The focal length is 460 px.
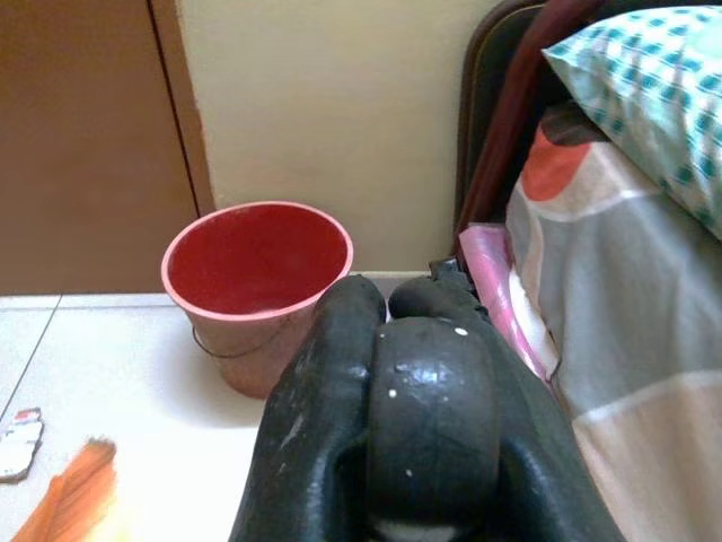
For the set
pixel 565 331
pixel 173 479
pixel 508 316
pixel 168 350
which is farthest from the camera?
pixel 168 350

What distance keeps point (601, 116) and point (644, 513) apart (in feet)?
1.294

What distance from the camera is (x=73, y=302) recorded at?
0.980 meters

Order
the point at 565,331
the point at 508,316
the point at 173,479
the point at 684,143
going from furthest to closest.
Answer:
the point at 173,479, the point at 508,316, the point at 565,331, the point at 684,143

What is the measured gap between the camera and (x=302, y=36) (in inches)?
25.96

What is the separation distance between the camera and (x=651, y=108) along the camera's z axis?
431mm

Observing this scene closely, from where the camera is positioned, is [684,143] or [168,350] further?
[168,350]

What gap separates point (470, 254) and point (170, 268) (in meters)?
0.477

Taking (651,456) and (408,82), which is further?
(408,82)

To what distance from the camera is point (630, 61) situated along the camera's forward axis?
1.523 feet

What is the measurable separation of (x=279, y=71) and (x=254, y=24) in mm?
72

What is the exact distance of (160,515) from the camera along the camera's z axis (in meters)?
0.715

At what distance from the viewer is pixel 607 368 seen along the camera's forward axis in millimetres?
458

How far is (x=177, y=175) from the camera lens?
81.3 cm

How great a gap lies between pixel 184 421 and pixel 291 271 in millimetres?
335

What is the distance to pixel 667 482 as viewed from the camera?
382 millimetres

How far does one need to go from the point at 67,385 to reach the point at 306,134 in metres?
0.644

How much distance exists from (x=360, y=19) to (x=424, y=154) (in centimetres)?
25.1

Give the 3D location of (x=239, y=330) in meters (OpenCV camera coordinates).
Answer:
(-0.187, 0.099, 0.692)

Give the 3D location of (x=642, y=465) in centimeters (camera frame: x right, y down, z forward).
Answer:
(24.8, 17.9, 40.9)

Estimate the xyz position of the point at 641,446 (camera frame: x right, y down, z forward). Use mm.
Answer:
(248, 163, 411)

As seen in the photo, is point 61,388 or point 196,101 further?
point 61,388

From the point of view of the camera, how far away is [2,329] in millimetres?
930
